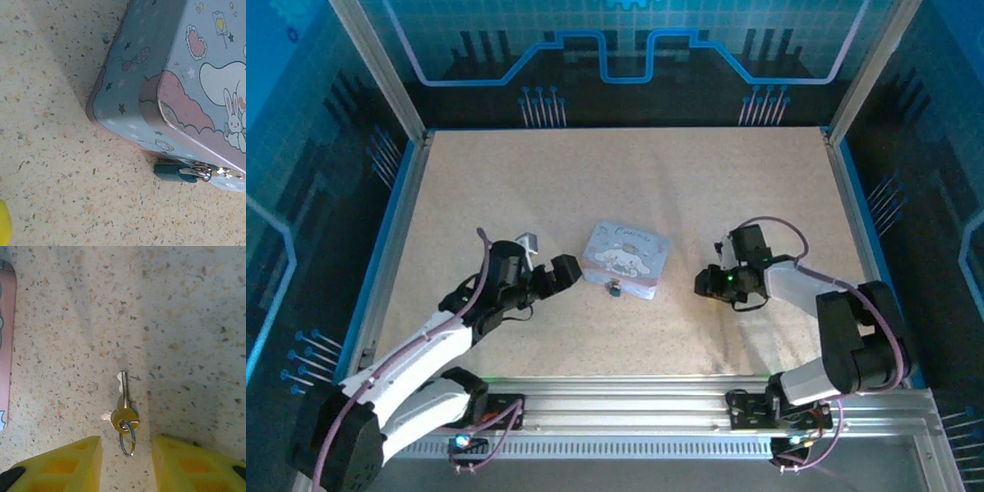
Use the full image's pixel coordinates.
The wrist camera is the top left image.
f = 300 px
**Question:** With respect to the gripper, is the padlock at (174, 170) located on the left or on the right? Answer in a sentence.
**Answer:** To grasp the padlock at (174, 170), the jaws have to slide right.

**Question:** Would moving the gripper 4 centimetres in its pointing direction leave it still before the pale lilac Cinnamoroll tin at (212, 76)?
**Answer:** yes

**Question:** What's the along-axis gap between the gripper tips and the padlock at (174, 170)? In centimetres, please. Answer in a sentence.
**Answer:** Along where the gripper points, the separation between its tips and the padlock at (174, 170) is 10.8 centimetres.

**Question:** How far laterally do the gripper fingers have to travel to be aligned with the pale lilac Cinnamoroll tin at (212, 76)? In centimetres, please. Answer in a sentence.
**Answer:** The lateral move that lines the hand up with the pale lilac Cinnamoroll tin at (212, 76) is 3.3 centimetres to the right.

